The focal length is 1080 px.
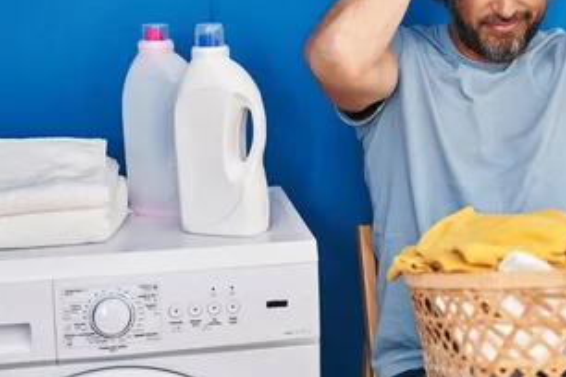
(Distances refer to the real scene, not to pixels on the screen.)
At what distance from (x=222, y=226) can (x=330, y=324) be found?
1.90 ft

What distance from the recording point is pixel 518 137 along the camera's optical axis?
6.05ft

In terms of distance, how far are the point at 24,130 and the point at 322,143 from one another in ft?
1.87

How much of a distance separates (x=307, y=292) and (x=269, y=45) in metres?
0.62

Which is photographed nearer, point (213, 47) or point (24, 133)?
point (213, 47)

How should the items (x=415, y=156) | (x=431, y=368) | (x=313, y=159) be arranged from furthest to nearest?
(x=313, y=159) > (x=415, y=156) > (x=431, y=368)

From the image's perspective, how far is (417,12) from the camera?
2.12 meters

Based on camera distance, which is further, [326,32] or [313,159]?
[313,159]

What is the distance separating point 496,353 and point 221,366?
47cm

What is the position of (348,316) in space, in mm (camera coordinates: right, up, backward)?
(135, -264, -2227)

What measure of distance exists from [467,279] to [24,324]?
2.21ft

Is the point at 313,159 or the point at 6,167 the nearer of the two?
the point at 6,167

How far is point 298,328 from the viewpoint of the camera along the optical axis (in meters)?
1.67

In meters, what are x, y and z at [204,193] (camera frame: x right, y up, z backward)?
(-0.12, -0.01, -1.73)

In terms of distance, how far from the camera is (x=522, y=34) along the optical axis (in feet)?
5.96

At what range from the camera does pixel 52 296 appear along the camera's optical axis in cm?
161

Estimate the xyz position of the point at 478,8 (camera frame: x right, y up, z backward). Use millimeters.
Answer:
(331, 306, -1808)

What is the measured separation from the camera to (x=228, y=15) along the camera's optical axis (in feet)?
6.81

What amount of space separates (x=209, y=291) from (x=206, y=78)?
33cm

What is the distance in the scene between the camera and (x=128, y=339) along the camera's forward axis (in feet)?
5.34

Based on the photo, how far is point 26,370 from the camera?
1.62 m

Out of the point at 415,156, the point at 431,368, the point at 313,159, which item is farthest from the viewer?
the point at 313,159

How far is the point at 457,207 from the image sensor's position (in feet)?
6.02
